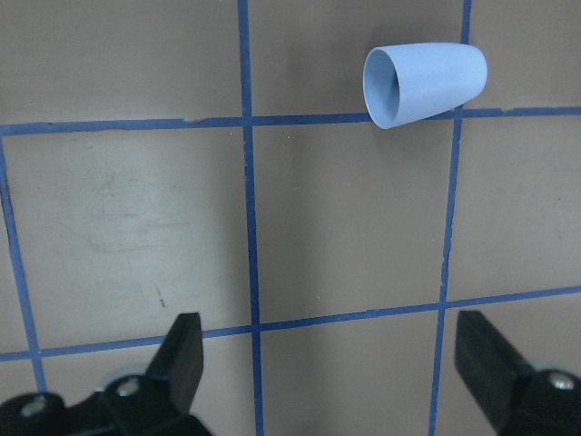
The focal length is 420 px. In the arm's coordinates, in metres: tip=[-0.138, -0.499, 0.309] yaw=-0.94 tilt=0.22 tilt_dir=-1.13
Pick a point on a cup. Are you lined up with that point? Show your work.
Cup: at (414, 82)
Spot straight below the gripper: (252, 183)
Offset right in the picture ≈ 0.143 m
Offset up in the picture ≈ 0.100 m
Picture right, in the arm's axes = (cos(yaw), sin(yaw)) = (cos(-0.94), sin(-0.94)) = (0.590, -0.808)
Picture up, in the arm's axes = (-sin(yaw), cos(yaw)) = (0.808, 0.590)
Move = offset right * picture right + offset up * picture up = 0.143 * (0.590, -0.808) + 0.100 * (0.808, 0.590) = (0.165, -0.057) m
Goal = tip + move = (-0.138, -0.499) + (0.165, -0.057) = (0.027, -0.556) m
Distance to move = sqrt(0.165^2 + (-0.057)^2) = 0.175 m
Lined up (within 0.02 m)? 0.175 >= 0.02, so no
